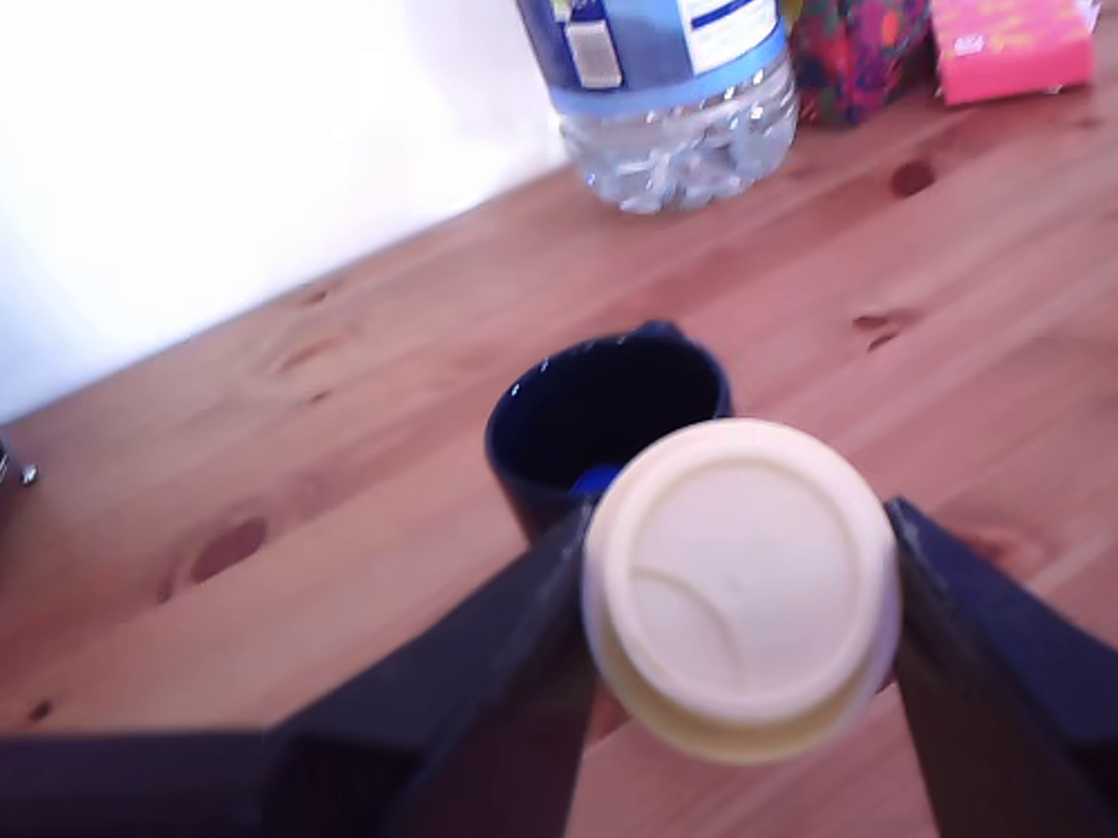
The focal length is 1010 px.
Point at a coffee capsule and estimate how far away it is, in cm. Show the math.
Pixel: (743, 584)
Opposite edges: (741, 419), (741, 763)
Apparent size = 763 - 419 = 344 px
True size ~ 3.7 cm
Distance = focal length * true size / apparent size = 1010 * 3.7 / 344 = 10.9 cm
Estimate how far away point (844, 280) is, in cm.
52.0
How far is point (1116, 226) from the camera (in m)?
0.505
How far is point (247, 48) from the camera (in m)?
0.586
